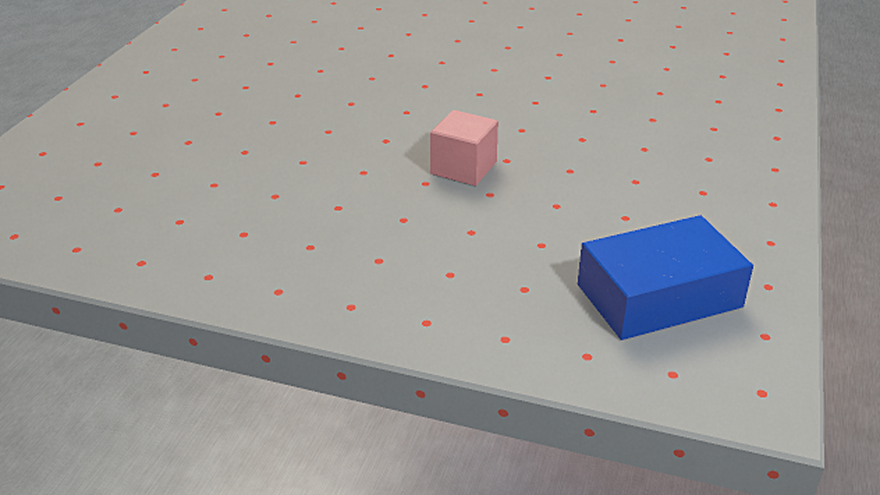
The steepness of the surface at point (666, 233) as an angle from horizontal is 0°.
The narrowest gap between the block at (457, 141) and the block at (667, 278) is 11cm.
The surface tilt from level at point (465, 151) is 90°.
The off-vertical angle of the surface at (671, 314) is 0°.
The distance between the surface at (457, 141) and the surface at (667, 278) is 16cm.
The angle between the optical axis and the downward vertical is 53°.
